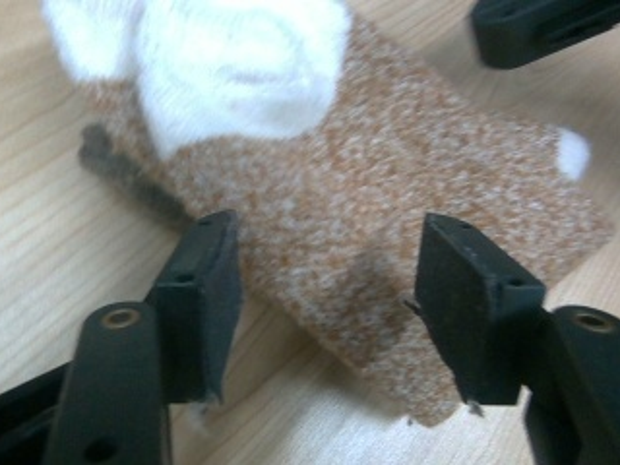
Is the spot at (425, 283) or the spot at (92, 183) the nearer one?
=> In the comparison between the spot at (425, 283) and the spot at (92, 183), the closer to the camera is the spot at (425, 283).
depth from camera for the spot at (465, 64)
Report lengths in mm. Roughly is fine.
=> The depth of the spot at (465, 64) is 223 mm.
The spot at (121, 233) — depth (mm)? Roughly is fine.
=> Seen from the camera, the spot at (121, 233) lies at a depth of 152 mm.
